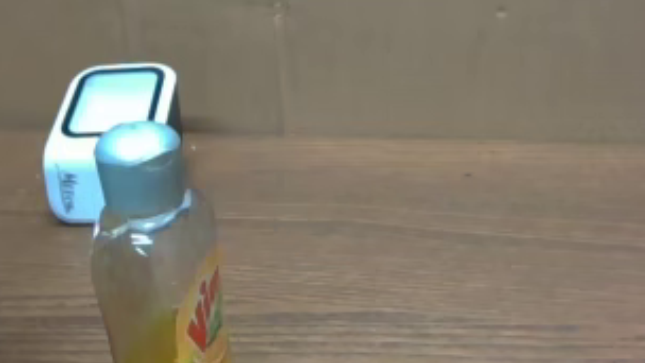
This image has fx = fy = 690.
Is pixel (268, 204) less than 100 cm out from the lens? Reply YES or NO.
YES
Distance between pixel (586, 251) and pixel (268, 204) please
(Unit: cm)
Straight line: 23.1 cm.
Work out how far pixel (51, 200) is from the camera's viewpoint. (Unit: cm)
About 50.9 cm.
